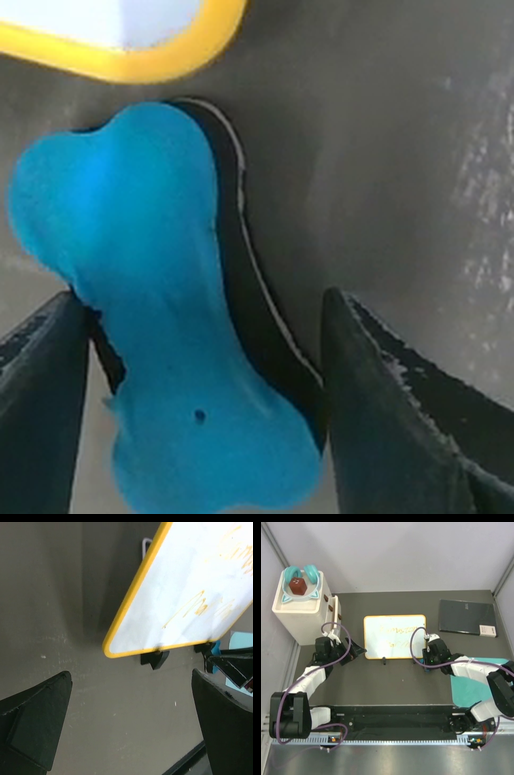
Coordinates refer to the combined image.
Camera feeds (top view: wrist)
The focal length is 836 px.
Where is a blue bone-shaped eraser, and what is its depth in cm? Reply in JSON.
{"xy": [164, 357], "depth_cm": 14.3}
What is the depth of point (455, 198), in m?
0.15
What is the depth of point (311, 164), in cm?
15.3
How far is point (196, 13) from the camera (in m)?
0.12
